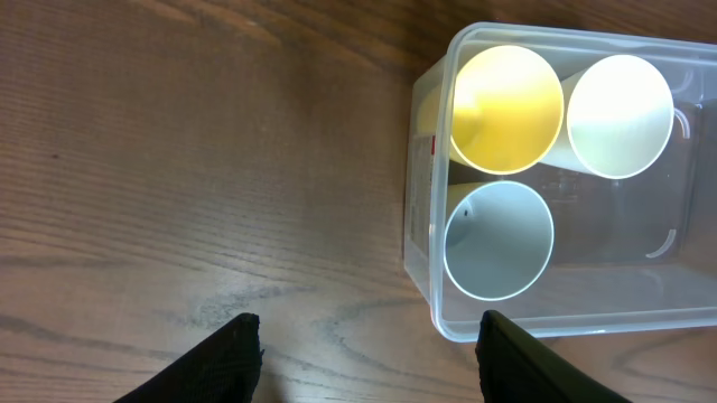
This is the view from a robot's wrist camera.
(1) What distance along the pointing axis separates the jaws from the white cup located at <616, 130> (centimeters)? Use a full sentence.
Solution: The approach-axis offset between the TCP and the white cup located at <616, 130> is 17.1 centimeters.
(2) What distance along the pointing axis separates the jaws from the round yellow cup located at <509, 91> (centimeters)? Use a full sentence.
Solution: The approach-axis offset between the TCP and the round yellow cup located at <509, 91> is 20.4 centimeters.
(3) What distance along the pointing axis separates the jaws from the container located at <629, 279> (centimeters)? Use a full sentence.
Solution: The approach-axis offset between the TCP and the container located at <629, 279> is 21.8 centimeters.
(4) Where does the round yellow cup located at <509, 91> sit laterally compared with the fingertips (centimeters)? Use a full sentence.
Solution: Compared with the fingertips, the round yellow cup located at <509, 91> sits off to the side by 10.8 centimeters to the right.
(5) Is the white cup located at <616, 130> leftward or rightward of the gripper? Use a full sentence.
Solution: Aligning the TCP with the white cup located at <616, 130> requires a shift to the right.
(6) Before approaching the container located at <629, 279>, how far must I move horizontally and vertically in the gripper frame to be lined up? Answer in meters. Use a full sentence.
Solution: The alignment correction needed for the container located at <629, 279> in the tool frame is 0.265 meters to the right and 0.154 meters down.
